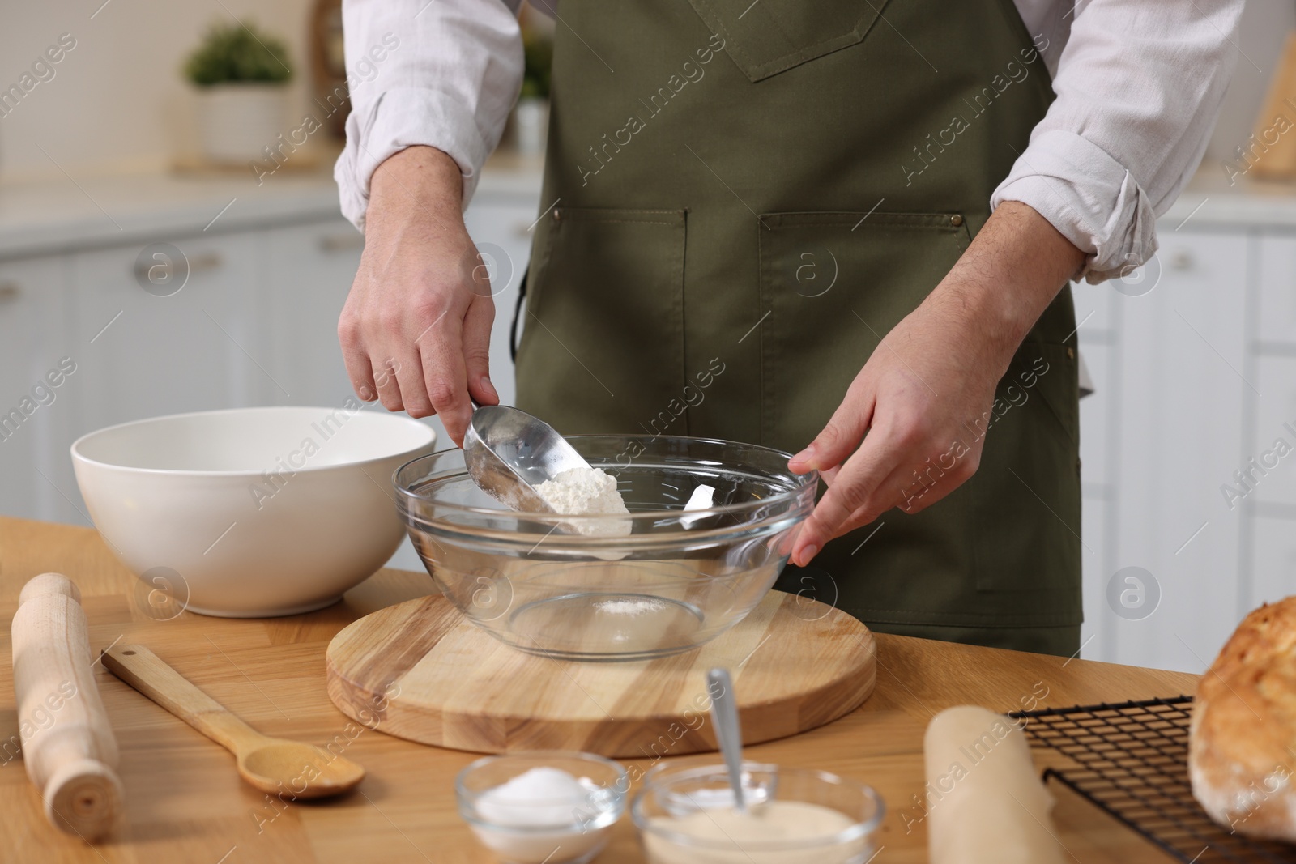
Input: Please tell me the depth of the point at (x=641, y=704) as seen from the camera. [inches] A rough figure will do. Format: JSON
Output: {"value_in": 44}
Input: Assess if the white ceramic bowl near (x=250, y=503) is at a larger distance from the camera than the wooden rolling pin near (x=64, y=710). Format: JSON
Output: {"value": true}
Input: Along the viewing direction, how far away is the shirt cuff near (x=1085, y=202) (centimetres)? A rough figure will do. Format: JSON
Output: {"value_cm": 131}
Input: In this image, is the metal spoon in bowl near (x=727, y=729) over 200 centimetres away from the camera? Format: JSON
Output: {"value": false}
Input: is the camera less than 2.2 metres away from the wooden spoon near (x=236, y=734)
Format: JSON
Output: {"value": true}
